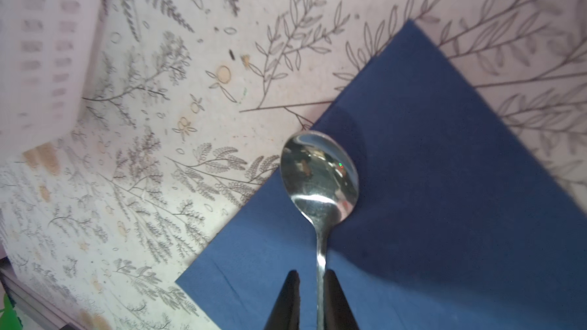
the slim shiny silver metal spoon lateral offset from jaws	Right by 0.4 cm.
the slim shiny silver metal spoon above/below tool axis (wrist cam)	Up by 4.5 cm.
